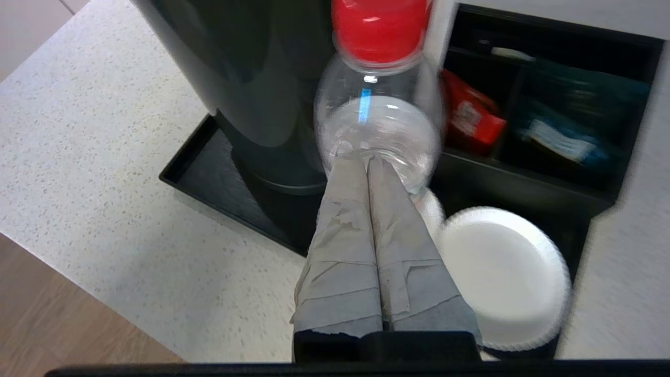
Q: What's the z-distance of the red sachet at pixel column 471, row 118 from the camera?
A) 479 mm
B) 259 mm
C) 140 mm
A: B)
Q: Which is further into the scene, pixel column 522, row 120 or pixel column 177, row 313?
A) pixel column 177, row 313
B) pixel column 522, row 120
A: A)
Q: If I'm looking through this camera, how far away is pixel column 593, row 247?
A) 650 mm
B) 268 mm
C) 173 mm
D) 418 mm
A: B)
Q: Give me the direct distance from the black sachet box at pixel column 549, row 99 to the red sachet at pixel column 471, row 118.
A) 110 mm
B) 54 mm
C) 224 mm
A: B)
Q: How far away does the black sachet box at pixel column 549, row 99 sit from the point where this was shot?
A) 2438 mm
B) 244 mm
C) 1132 mm
D) 526 mm
A: B)
Q: Am I right that pixel column 168, row 193 is closer to the camera than pixel column 211, row 79, or not?
A) Yes
B) No
A: B)
Q: How far does pixel column 168, row 321 lie from the point of view of this shot?
A) 178 mm
B) 282 mm
A: B)
